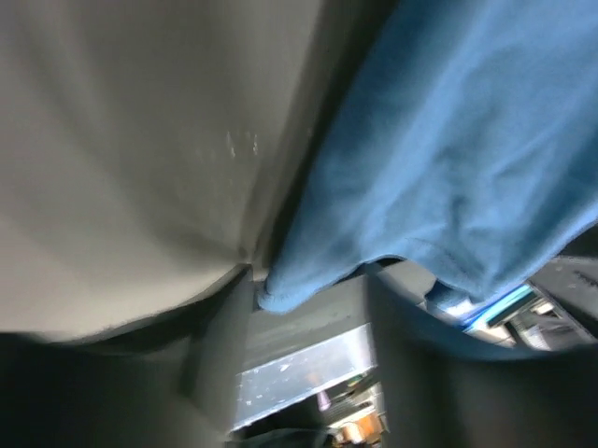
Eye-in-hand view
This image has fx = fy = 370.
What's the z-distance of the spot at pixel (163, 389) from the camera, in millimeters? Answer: 58
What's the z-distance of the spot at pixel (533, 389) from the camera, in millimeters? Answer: 39
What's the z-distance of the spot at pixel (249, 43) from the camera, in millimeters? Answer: 73
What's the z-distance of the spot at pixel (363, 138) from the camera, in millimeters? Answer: 101
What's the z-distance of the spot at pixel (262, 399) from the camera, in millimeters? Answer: 452
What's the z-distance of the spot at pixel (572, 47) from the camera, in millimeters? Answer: 103
